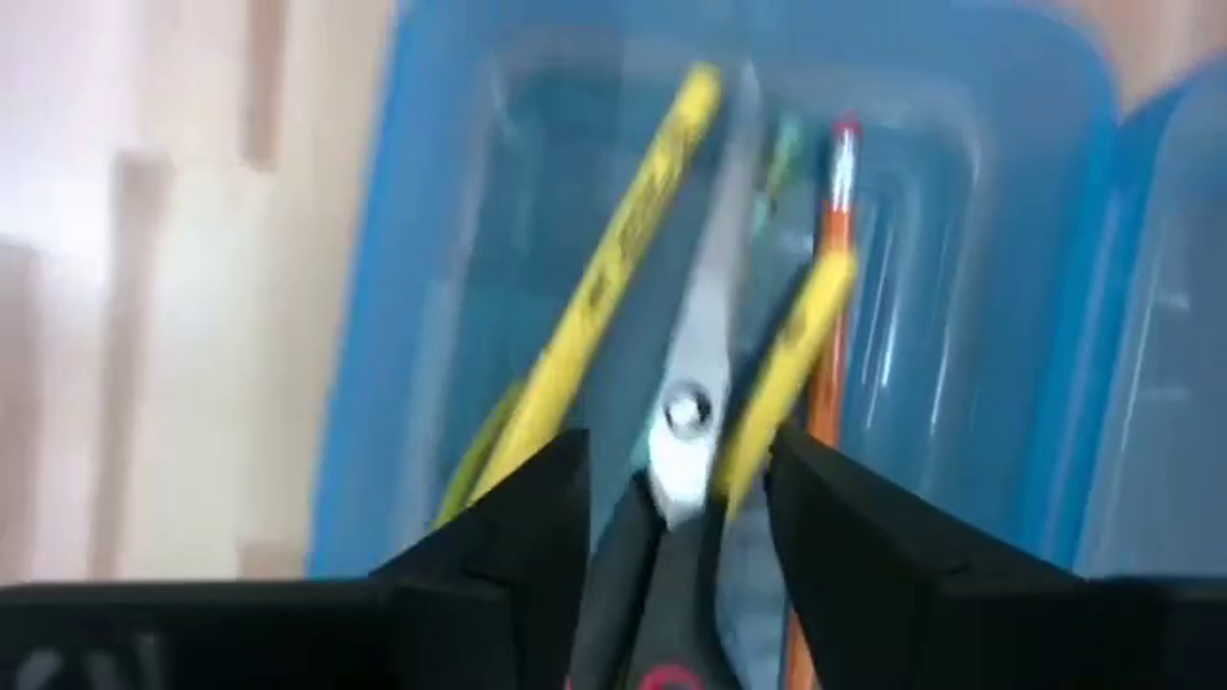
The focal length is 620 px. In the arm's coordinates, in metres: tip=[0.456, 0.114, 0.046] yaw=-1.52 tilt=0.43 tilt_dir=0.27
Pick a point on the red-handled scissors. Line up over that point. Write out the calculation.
Red-handled scissors: pixel (685, 413)
Where the gripper would land: (680, 448)
Gap right in the picture ≈ 0.001 m
Gap up in the picture ≈ 0.007 m
Picture right, in the arm's axes = (cos(yaw), sin(yaw)) = (cos(-1.52), sin(-1.52)) = (0.051, -0.999)
Picture up, in the arm's axes = (-sin(yaw), cos(yaw)) = (0.999, 0.051)
Move = gap right × picture right + gap up × picture up = 0.001 × (0.051, -0.999) + 0.007 × (0.999, 0.051) = (0.007, -0.001) m
Goal = tip + move = (0.456, 0.114) + (0.007, -0.001) = (0.463, 0.113) m
Length of the move = √(0.007² + (-0.001)²) = 0.007 m
Lined up before moving (within 0.02 m)? 0.007 < 0.02, so yes
